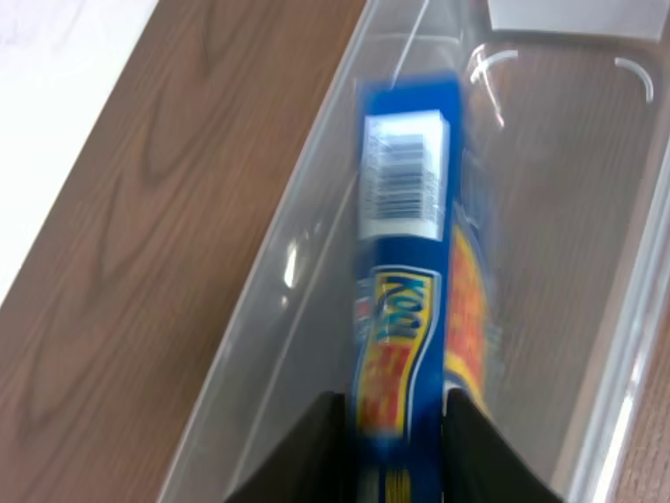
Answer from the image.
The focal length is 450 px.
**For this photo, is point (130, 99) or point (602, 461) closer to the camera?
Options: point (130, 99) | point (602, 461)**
point (602, 461)

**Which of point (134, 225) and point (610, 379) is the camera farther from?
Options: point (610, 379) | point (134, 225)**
point (134, 225)

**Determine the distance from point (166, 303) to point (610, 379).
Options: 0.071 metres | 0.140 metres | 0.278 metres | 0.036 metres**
0.278 metres

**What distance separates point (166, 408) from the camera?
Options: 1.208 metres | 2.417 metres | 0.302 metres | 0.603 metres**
0.302 metres

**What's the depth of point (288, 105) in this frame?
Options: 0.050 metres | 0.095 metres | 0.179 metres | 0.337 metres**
0.337 metres

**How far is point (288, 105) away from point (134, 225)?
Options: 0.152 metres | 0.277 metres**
0.152 metres

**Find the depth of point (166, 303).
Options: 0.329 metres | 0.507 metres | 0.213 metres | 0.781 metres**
0.329 metres

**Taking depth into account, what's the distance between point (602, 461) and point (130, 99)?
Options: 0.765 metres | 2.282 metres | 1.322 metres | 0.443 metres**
0.443 metres

